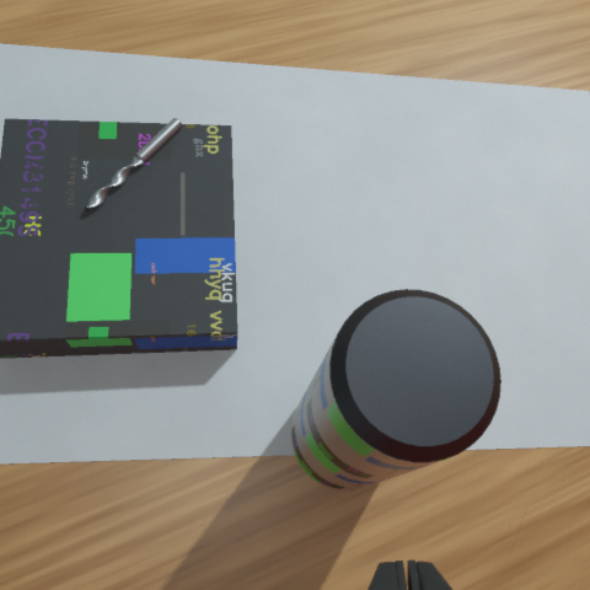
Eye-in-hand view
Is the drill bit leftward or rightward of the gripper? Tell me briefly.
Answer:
Pretty sure it's left.
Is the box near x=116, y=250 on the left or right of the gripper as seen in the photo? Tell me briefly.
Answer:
Looks like left.
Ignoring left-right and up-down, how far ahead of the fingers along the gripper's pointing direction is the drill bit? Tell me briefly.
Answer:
Looks like 0.215 m.
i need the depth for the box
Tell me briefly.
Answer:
Maybe 0.295 m.
